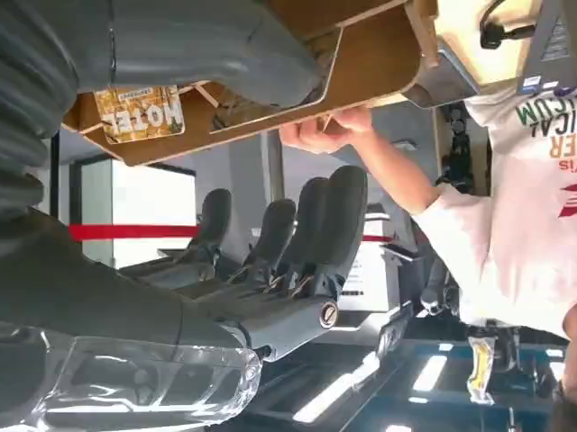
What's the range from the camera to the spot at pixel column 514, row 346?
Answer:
About 72.6 inches.
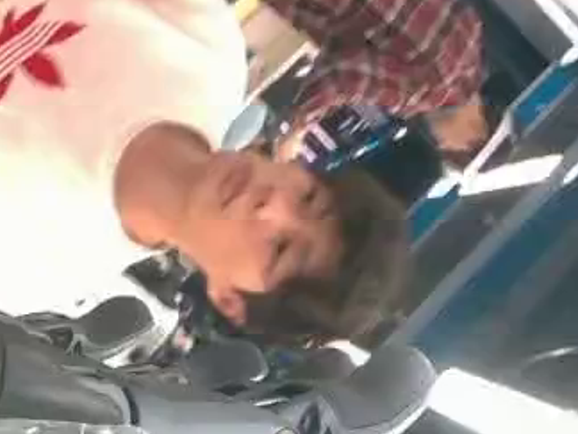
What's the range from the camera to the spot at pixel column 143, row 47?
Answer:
About 31.5 inches.
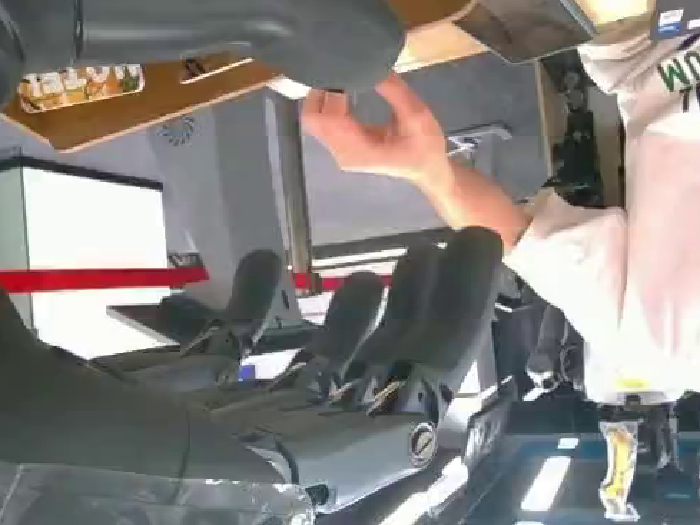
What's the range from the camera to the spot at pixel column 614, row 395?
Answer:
About 73.8 inches.
